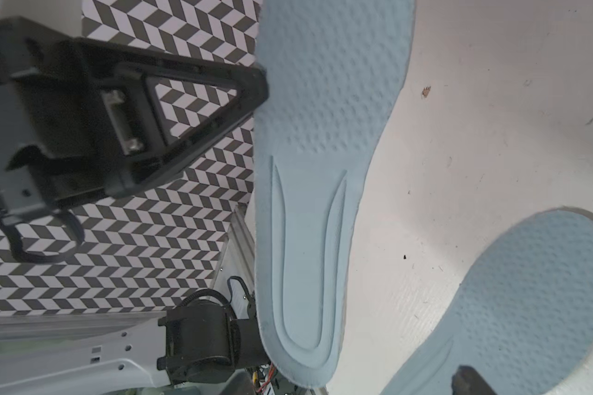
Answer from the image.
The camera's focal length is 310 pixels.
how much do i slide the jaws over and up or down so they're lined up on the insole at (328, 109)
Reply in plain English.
0.1 inches left and 2.4 inches up should do it.
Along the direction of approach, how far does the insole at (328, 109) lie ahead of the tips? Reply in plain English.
I'd say 3.2 inches.
